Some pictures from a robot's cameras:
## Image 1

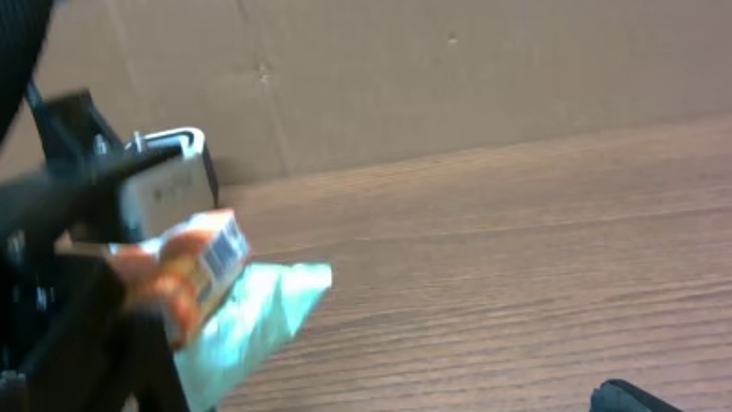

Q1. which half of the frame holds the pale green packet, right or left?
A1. left

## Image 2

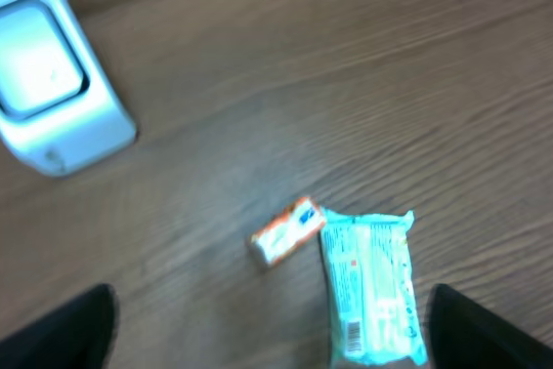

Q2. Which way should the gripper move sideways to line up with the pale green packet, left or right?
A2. right

